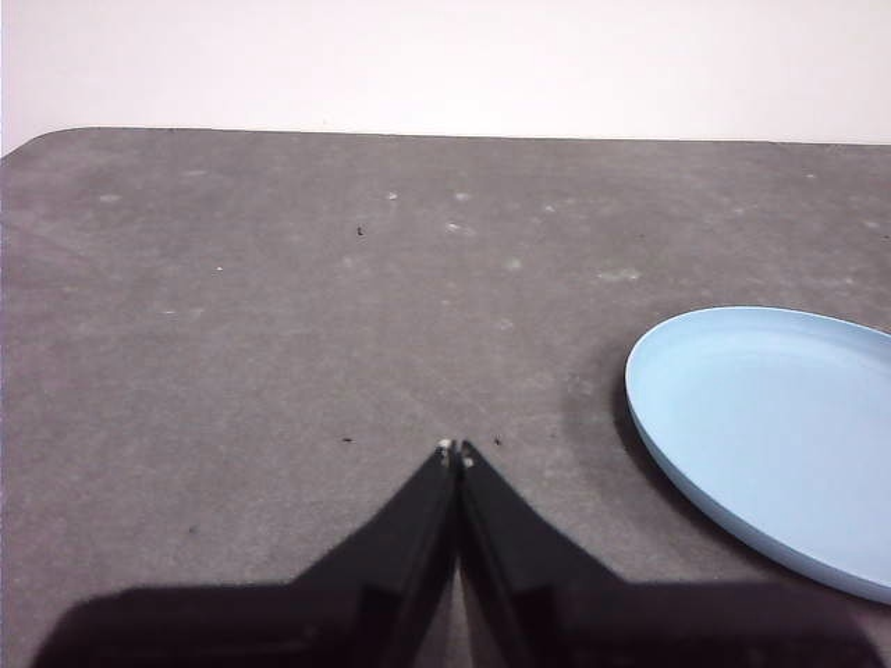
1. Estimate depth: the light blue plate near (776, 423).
32.3 cm.
